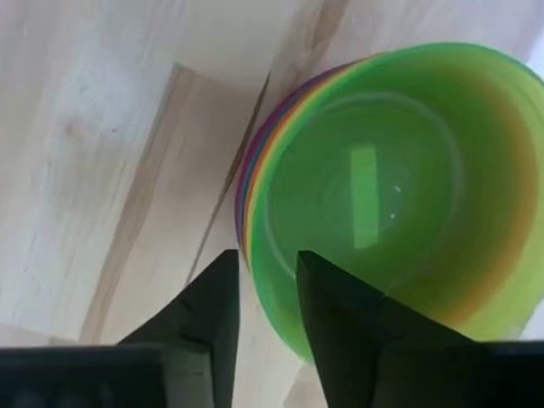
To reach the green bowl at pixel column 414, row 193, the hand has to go right.
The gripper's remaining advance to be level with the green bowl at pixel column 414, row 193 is 0.07 meters.
